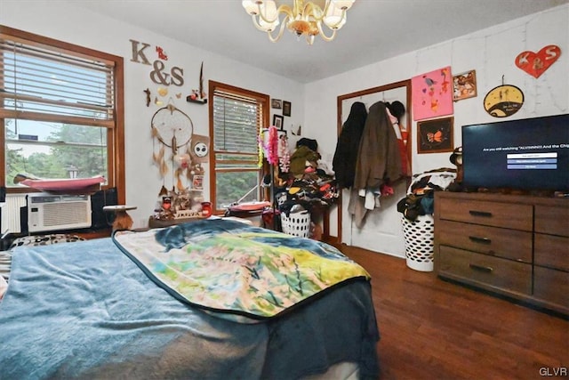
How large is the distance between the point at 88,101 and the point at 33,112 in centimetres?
37

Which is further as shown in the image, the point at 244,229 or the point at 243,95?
the point at 243,95

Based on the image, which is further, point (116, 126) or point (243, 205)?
point (243, 205)

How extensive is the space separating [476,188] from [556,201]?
0.54 m

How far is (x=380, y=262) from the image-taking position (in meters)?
2.90

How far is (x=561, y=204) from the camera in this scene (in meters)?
1.71

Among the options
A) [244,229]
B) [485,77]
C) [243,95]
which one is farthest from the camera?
[243,95]

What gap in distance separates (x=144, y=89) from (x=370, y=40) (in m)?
2.19

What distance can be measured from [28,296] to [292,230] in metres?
2.41

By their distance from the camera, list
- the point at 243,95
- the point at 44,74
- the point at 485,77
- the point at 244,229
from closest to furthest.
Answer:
the point at 244,229 → the point at 44,74 → the point at 485,77 → the point at 243,95

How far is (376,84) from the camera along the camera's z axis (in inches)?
125

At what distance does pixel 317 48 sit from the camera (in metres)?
2.79

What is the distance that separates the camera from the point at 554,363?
4.34 ft

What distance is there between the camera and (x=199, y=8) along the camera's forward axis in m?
2.11

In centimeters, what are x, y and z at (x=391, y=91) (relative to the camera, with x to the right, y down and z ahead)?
(123, -113, 308)

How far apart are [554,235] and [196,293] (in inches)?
87.7

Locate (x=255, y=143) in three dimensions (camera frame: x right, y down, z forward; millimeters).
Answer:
(-372, -596, 3463)

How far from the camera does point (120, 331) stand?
25.5 inches

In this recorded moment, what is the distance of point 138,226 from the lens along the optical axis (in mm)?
2449

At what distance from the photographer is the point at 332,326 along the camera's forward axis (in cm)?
91

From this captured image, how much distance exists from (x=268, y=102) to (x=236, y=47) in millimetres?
814

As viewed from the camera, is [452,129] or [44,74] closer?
[44,74]

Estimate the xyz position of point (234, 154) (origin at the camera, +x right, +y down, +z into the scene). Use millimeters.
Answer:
(-604, -427, 3229)
